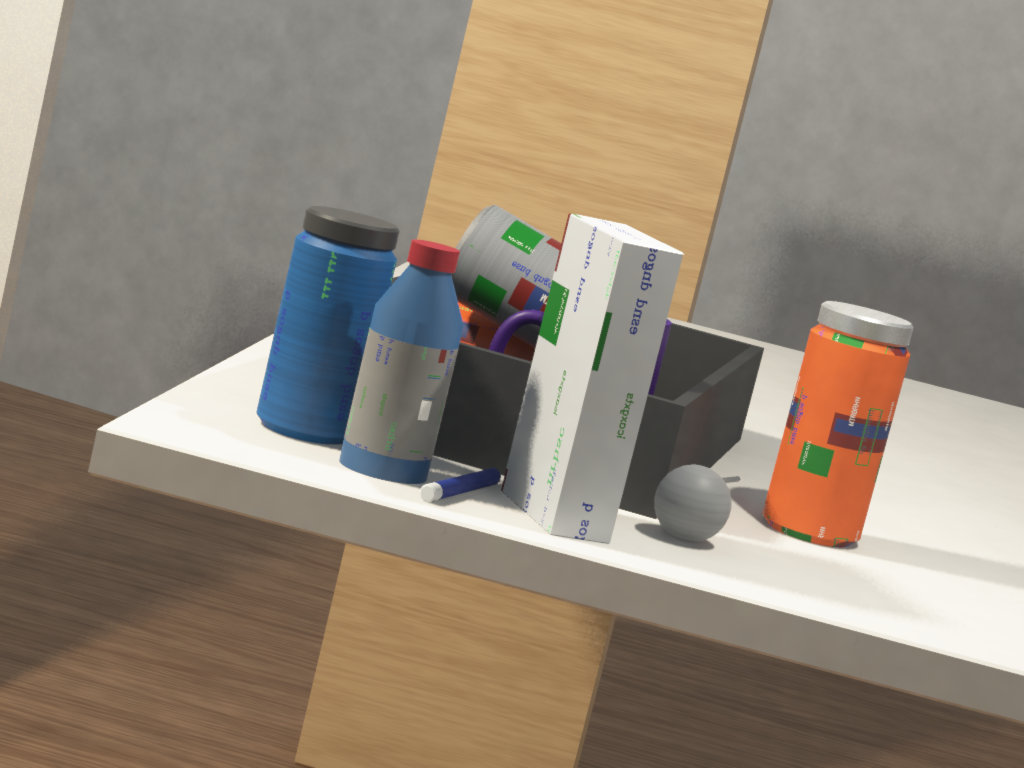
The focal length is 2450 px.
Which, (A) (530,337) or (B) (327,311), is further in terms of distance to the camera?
(A) (530,337)

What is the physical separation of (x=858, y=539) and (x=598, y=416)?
0.871ft

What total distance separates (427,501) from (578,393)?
110 mm

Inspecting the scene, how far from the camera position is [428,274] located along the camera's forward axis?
1.474m

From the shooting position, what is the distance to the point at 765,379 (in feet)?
7.477

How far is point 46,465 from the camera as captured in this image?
425.9 cm

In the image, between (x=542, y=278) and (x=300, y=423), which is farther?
(x=542, y=278)

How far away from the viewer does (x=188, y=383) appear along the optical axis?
5.334 feet

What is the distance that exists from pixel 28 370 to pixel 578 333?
3.497 meters

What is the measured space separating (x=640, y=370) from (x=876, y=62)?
2.966 metres

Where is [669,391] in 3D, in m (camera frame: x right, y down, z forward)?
(0.124, 0.006, 1.924)

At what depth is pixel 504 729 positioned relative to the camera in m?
3.034

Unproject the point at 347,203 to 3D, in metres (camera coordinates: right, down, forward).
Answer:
(-0.308, -0.338, 4.591)

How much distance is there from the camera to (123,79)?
15.391ft

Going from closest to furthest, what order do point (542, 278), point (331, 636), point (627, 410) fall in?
point (627, 410) → point (542, 278) → point (331, 636)

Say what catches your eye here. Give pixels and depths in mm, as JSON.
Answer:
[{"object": "ball", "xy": [692, 503], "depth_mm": 1490}, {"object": "bottle", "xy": [406, 370], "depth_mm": 1469}]

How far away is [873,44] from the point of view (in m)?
4.294

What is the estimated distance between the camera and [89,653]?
3312 millimetres
